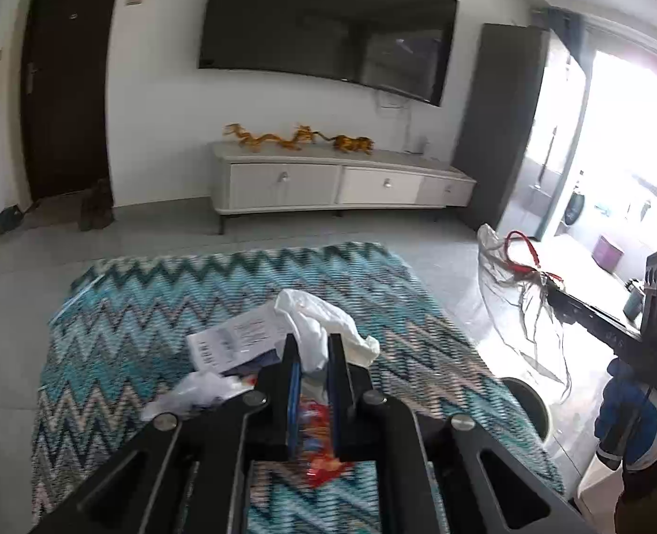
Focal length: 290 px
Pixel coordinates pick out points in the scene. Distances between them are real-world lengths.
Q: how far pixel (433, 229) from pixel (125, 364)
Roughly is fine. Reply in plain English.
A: Around 195 cm.
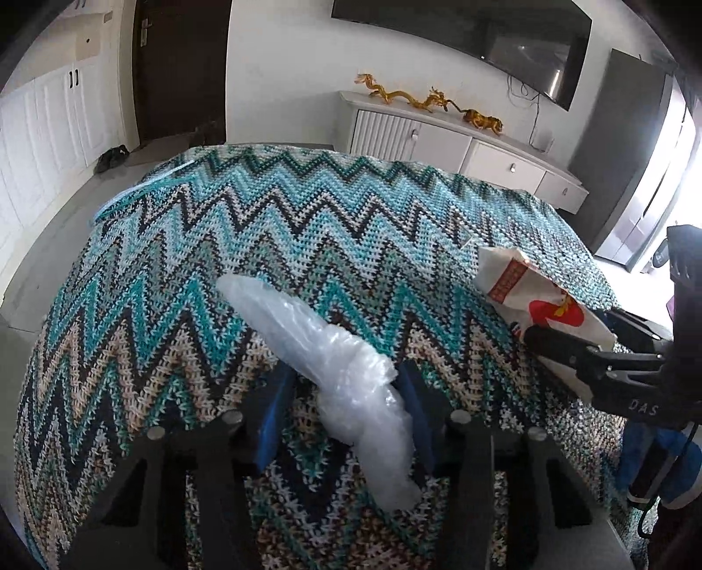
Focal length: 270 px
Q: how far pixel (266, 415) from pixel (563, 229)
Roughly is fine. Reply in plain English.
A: Around 44 cm.
